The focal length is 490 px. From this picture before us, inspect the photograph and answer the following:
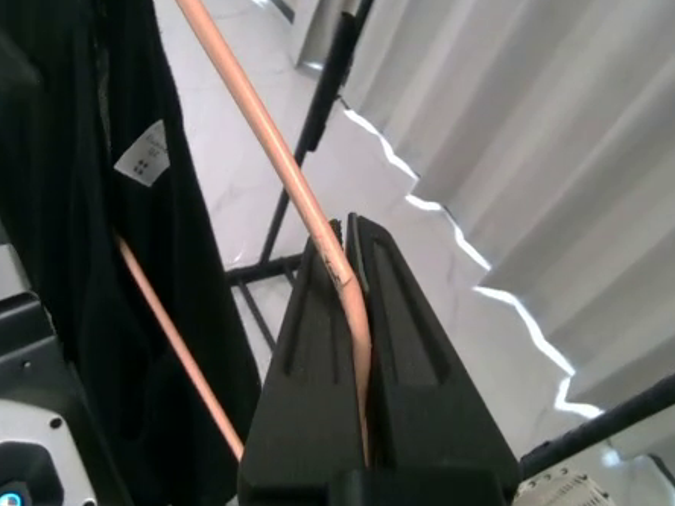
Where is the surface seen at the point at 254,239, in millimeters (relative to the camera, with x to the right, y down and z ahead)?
(-250, -43, 1456)

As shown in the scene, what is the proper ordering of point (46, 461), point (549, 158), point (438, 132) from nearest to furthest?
point (46, 461)
point (549, 158)
point (438, 132)

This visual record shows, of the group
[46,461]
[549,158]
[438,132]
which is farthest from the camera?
[438,132]

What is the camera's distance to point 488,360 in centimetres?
146.4

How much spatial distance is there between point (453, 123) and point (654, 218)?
2.183 feet

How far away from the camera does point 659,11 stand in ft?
3.694

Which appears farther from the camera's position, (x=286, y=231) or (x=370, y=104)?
(x=370, y=104)

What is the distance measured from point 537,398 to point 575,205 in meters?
0.551

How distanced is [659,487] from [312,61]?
191.9 cm

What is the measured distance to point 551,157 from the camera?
1422 mm

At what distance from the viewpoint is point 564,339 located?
1.509 m

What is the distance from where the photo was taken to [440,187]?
1.779 meters

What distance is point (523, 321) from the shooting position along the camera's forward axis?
5.249 feet

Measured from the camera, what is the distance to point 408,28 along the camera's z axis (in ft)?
5.615

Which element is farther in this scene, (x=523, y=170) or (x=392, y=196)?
(x=392, y=196)

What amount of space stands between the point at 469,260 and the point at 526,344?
0.326 metres

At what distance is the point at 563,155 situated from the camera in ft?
4.567

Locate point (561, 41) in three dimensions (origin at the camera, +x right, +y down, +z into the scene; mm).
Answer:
(589, -559, 1320)

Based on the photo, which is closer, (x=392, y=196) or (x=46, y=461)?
(x=46, y=461)

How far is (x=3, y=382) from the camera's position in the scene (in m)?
0.340

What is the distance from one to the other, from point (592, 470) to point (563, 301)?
0.457 metres

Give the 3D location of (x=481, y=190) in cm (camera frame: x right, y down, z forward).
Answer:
(47.3, -21.0, 166.9)

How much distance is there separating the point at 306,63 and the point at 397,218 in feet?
2.917
